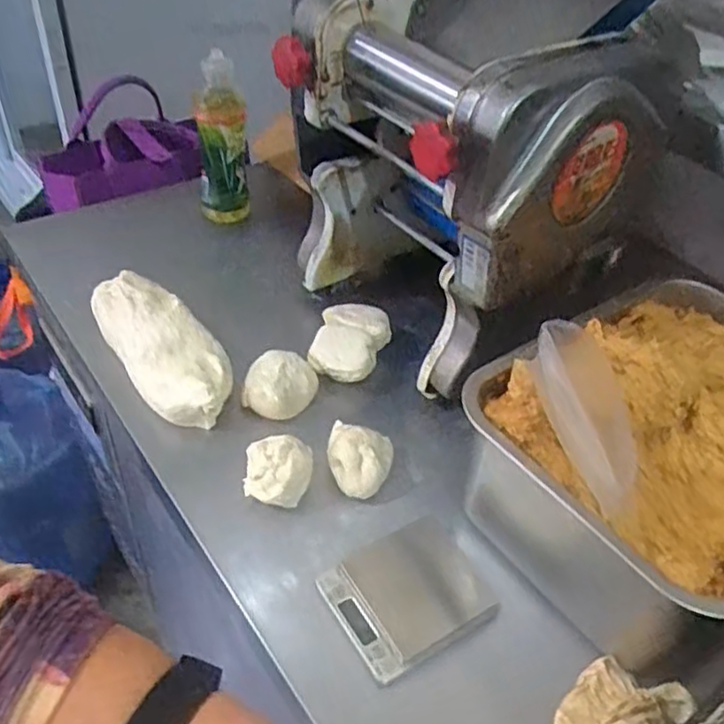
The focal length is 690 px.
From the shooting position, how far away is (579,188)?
24.37 inches

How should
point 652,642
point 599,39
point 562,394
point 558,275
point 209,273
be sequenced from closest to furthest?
point 562,394 → point 652,642 → point 599,39 → point 558,275 → point 209,273

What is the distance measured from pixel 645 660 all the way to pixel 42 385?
3.580ft

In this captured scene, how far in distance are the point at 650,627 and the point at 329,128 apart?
58.2 cm

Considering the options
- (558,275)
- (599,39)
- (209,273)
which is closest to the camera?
(599,39)

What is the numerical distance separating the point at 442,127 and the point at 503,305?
19.2cm

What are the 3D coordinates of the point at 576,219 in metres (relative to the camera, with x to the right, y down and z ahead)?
(0.201, -0.134, 0.646)

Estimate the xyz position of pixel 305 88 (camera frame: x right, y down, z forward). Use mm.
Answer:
(-60, -291, 736)

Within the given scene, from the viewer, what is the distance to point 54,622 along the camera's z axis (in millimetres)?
285

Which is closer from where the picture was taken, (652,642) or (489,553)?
(652,642)

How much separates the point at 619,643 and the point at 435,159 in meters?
0.413

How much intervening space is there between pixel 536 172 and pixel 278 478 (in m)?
0.351

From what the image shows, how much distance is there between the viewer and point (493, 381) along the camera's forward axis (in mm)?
600

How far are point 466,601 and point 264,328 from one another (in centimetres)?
48.1

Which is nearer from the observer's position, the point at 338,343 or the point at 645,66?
the point at 645,66

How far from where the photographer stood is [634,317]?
0.699 m

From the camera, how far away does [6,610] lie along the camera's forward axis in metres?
0.280

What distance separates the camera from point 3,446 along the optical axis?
1.208 metres

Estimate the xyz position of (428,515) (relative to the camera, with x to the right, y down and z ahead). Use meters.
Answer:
(0.063, 0.146, 0.658)

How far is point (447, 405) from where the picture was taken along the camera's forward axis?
77.3 centimetres

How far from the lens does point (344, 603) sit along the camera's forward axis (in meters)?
0.583

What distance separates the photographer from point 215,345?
76.6cm

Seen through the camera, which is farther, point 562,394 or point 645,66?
point 645,66
